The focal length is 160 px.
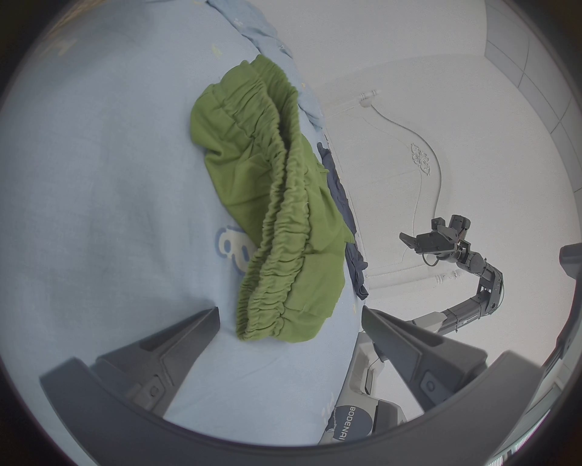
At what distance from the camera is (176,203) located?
0.08 m

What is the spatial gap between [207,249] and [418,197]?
103.5cm

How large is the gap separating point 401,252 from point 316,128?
824 mm

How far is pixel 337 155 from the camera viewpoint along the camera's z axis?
100.9 centimetres

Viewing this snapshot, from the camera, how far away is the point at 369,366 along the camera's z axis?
1.073 feet

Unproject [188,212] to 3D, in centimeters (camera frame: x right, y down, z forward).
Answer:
(-6.2, -1.2, 8.4)

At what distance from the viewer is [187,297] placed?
0.07 metres

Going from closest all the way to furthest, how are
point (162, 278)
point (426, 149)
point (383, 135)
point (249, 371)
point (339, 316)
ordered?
point (162, 278)
point (249, 371)
point (339, 316)
point (426, 149)
point (383, 135)

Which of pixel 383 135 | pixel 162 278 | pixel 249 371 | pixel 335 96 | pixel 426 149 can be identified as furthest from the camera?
pixel 335 96

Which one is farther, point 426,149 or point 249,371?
point 426,149

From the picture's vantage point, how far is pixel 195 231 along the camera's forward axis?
0.09 metres

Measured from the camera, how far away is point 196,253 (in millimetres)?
83

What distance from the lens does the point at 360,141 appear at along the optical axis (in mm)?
930

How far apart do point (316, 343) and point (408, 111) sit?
1405 millimetres

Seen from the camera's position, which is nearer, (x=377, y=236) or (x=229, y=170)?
(x=229, y=170)

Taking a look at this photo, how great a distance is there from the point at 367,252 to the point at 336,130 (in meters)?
0.90

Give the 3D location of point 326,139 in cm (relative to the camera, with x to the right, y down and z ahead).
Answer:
(24.2, -65.7, 98.0)

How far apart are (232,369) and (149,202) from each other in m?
0.11

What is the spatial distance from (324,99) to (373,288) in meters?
1.63

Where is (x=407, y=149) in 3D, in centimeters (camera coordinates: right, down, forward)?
(73.1, -52.8, 77.2)

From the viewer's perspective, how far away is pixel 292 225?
0.305 feet

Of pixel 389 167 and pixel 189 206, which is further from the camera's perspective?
pixel 389 167

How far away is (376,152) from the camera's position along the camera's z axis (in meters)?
0.87
